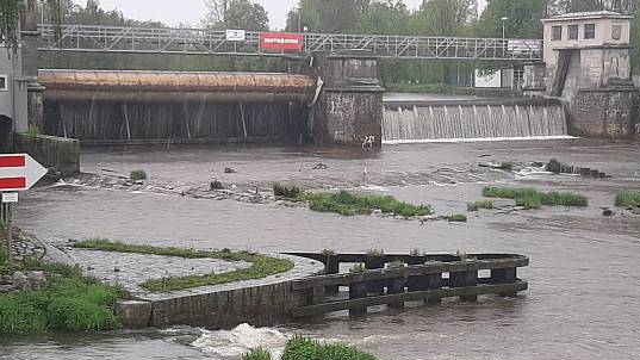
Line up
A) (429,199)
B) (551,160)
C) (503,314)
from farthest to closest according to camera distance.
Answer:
(551,160), (429,199), (503,314)

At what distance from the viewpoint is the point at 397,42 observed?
256 ft

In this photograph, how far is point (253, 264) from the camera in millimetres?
20243

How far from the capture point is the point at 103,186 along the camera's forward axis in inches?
1591

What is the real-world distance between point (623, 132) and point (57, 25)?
182 feet

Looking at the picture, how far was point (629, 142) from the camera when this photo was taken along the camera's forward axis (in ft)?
231

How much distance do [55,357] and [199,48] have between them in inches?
2360

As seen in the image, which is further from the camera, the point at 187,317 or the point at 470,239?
the point at 470,239

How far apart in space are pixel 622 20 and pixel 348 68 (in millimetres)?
22440

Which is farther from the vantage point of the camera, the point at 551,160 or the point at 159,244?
the point at 551,160

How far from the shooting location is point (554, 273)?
2490cm

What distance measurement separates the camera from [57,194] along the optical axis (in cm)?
3769

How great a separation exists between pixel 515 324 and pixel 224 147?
144 feet

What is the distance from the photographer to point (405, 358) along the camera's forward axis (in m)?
16.6

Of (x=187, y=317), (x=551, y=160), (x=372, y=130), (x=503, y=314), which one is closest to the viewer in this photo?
(x=187, y=317)

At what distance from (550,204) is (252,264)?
808 inches

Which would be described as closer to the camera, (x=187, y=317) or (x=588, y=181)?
(x=187, y=317)

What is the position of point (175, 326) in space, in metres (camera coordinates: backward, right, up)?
(-16.66, -2.32, -2.35)

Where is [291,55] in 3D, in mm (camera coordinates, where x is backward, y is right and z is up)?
(-69702, -1921, 8364)

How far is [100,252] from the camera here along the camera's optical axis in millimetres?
21577

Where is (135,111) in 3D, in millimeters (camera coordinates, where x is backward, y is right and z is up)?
(-62447, -11121, 4126)

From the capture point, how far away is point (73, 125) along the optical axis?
198ft

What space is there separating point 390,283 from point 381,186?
2319 centimetres
